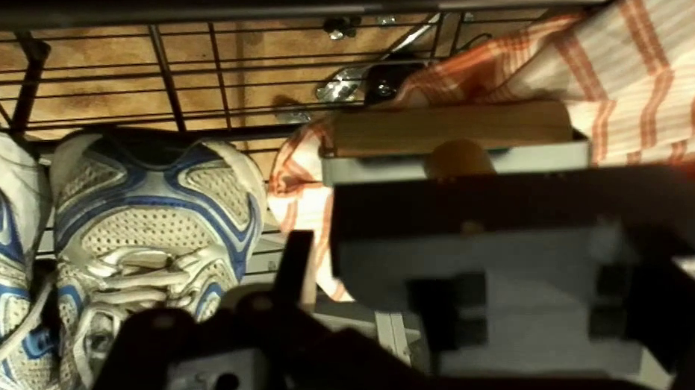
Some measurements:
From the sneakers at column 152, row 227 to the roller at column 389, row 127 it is one hundred fifteen millimetres.
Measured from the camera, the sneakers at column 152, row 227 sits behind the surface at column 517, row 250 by one hundred six millimetres.
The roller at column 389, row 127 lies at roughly two hundred fifty-three millimetres from the camera.
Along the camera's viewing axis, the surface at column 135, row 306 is two hundred eighty-seven millimetres out.
